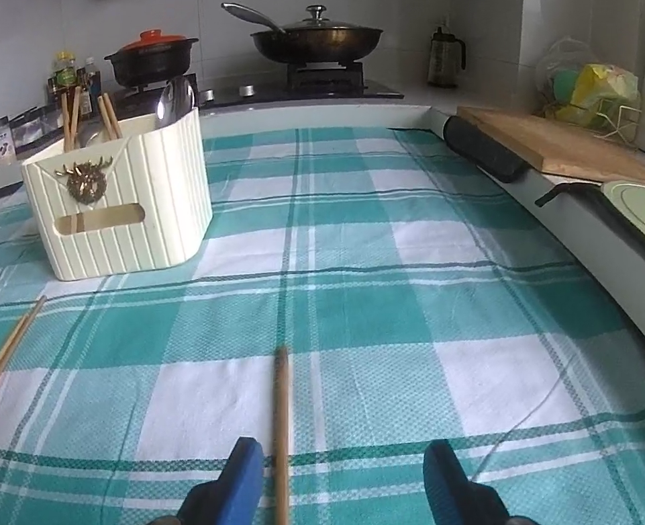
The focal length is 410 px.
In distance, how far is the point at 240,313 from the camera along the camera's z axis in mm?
292

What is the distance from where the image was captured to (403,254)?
14.05 inches

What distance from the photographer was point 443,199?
465 millimetres

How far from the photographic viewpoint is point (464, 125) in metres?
0.581

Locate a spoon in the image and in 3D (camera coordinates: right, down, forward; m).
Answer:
(171,101), at (-0.154, -0.171, 0.385)

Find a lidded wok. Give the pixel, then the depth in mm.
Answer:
(319,37), 835 mm

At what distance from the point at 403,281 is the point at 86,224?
0.916ft

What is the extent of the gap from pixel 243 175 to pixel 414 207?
0.250 metres

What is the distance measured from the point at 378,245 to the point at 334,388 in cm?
17.6

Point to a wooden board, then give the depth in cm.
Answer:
(564,142), 46.1 cm

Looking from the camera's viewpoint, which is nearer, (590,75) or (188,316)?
(188,316)

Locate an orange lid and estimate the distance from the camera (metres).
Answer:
(152, 38), 0.881 metres

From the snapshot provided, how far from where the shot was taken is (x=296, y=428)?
204 millimetres

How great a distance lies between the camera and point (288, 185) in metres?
0.515

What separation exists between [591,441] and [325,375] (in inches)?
6.39

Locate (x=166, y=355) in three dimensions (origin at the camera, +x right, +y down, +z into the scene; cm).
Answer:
(-10.5, 5.9, 25.7)

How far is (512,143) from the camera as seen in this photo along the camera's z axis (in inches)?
17.43

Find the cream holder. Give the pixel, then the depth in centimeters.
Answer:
(127,209), 32.5 centimeters

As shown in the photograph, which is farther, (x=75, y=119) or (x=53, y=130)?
(x=53, y=130)

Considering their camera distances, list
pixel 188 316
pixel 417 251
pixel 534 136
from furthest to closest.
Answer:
1. pixel 534 136
2. pixel 417 251
3. pixel 188 316

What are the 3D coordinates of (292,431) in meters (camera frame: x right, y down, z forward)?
(-0.016, 0.087, 0.202)

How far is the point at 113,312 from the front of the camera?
0.302 meters
